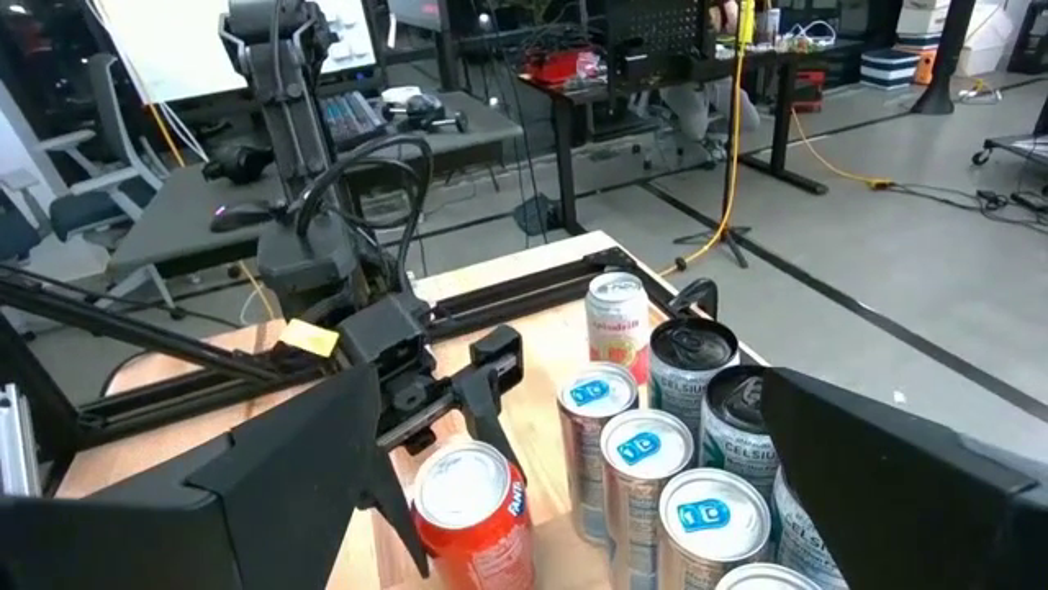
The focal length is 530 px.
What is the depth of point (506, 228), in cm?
301.1
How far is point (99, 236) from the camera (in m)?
2.387
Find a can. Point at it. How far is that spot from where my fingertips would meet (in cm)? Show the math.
Where the fingertips would meet: at (585, 385), depth: about 10.9 cm
Can: at (714, 515), depth: about 25.6 cm
Ahead = object depth - fingertip depth = 25.6 - 10.9 = 14.7 cm
Right of the fingertips: about 7.7 cm
Down from the fingertips: about 8.8 cm
Total distance = sqrt(ahead^2 + right^2 + down^2) = sqrt(14.7^2 + 7.7^2 + 8.8^2) = 18.8 cm
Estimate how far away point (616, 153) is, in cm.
375.3
